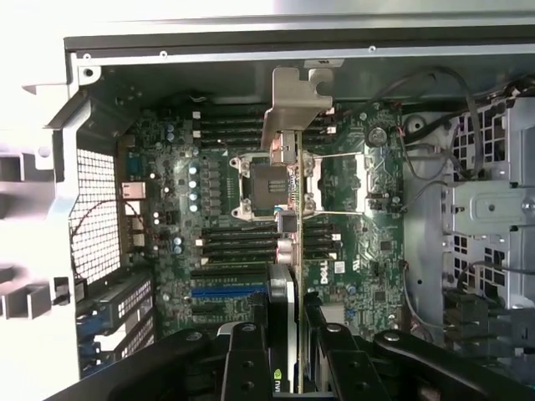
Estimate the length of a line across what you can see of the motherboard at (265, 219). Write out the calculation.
Real span ≈ 30.1 cm
Endpoints: (129, 219), (402, 220)
Span in the image = √((402 − 129)² + (220 − 219)²) = 273 px
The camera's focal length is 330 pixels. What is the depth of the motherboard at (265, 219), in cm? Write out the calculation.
Distance = focal length × real span ÷ span in the image = 330 × 30.1 ÷ 273 = 36.4 cm
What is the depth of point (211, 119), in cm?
36.0
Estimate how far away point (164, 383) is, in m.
0.09
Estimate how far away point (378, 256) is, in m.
0.38
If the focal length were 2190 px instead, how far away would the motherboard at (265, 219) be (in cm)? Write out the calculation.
Distance = focal length × real span ÷ span in the image = 2190 × 30.1 ÷ 273 = 241.5 cm
